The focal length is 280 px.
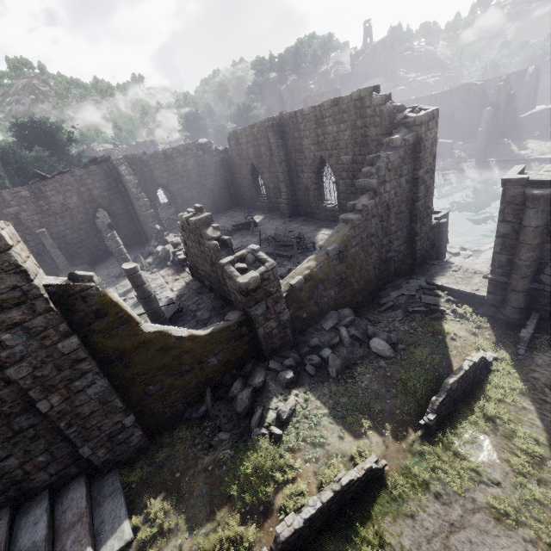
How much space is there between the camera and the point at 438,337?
1066 cm

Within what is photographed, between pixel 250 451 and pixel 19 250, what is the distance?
7.17 m

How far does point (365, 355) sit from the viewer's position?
10.1m

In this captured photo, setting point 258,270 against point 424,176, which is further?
point 424,176

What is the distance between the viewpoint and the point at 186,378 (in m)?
8.60

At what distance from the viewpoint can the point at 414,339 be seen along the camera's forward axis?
1067 centimetres

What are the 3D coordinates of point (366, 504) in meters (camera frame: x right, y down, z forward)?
(2.00, 5.06, 6.08)

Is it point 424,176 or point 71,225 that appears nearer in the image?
point 424,176

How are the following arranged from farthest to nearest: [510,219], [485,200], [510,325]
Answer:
1. [485,200]
2. [510,325]
3. [510,219]

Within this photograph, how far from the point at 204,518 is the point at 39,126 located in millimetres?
51818

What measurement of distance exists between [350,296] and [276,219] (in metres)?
11.2

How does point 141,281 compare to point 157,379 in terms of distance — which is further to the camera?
point 141,281

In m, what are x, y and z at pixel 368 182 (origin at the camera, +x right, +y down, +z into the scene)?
(3.77, -3.81, 11.23)

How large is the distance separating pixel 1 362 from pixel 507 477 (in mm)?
11060

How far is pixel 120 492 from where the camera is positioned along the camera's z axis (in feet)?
23.4

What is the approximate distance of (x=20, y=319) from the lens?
18.7ft

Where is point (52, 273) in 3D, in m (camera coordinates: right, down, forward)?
(-17.78, -0.17, 21.92)

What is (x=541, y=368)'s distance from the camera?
8523 mm

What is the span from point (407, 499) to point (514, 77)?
205 ft

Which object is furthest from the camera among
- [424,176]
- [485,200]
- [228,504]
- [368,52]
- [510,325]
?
[368,52]

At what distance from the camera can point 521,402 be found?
7398 mm

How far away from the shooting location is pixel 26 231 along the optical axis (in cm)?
2031

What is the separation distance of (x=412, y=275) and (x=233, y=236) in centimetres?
1234
